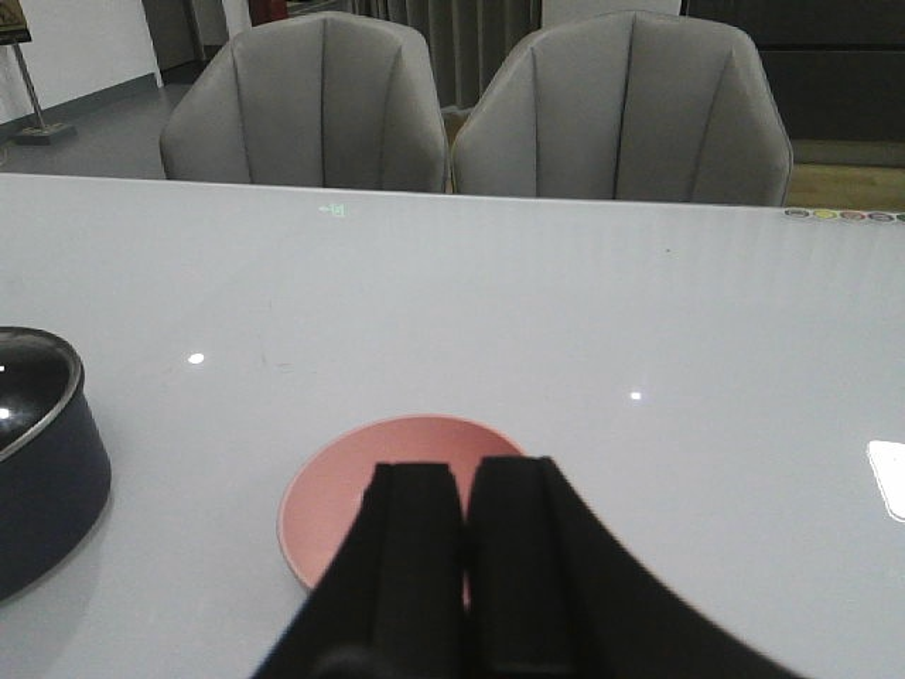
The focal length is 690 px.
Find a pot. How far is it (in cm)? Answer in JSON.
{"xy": [54, 463], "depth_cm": 37.5}
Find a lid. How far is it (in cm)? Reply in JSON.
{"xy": [38, 367], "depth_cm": 47.3}
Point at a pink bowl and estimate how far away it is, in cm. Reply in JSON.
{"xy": [321, 501], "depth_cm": 37.6}
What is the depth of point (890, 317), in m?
0.594
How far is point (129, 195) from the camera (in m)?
0.938
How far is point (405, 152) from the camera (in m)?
1.099
